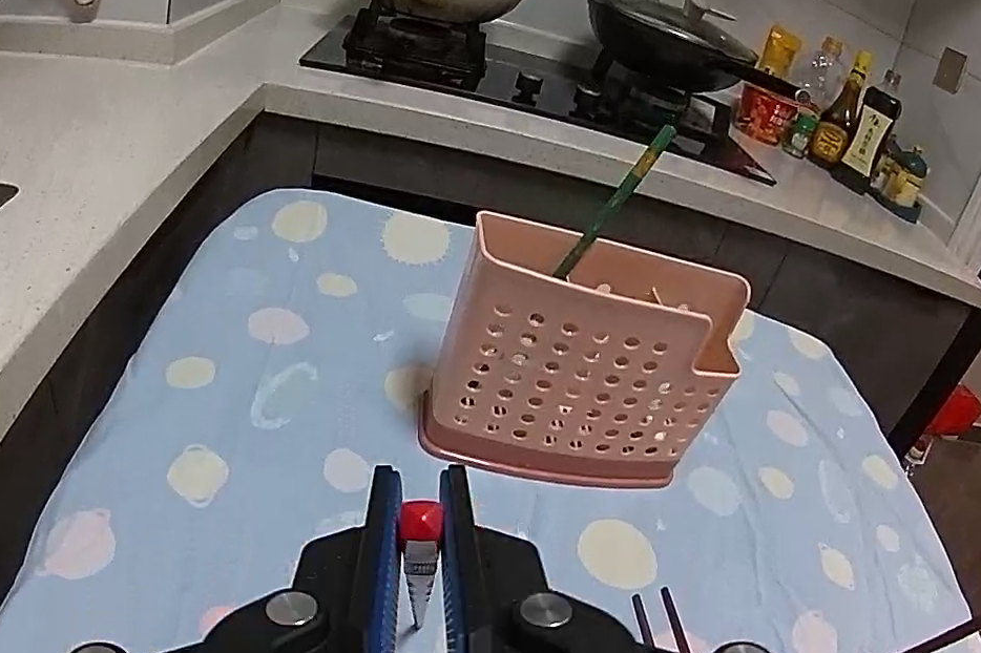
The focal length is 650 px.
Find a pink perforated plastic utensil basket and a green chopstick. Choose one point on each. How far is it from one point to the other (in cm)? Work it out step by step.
Pink perforated plastic utensil basket: at (578, 384), depth: about 36.7 cm
Green chopstick: at (642, 166), depth: about 36.4 cm
Gap in the image plane: about 13.6 cm
Depth gap = 36.7 - 36.4 = 0.3 cm
Straight-line distance = sqrt(gap in the image plane^2 + depth gap^2) = sqrt(13.6^2 + 0.3^2) = 13.6 cm
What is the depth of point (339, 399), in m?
0.427
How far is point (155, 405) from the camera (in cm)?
37.8
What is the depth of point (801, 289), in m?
0.915
